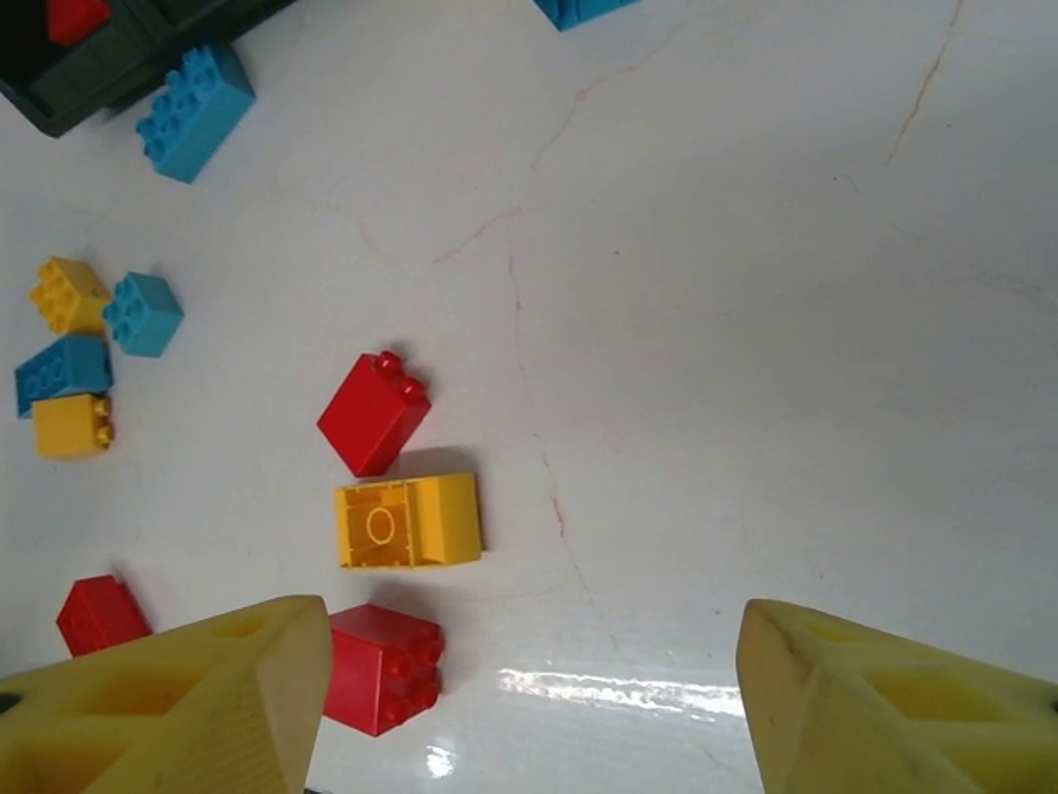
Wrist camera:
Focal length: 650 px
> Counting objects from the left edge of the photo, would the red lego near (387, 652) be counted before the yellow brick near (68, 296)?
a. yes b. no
b
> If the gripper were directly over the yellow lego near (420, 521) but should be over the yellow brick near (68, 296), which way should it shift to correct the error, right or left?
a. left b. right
a
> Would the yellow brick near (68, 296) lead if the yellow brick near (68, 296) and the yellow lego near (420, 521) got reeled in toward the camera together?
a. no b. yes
a
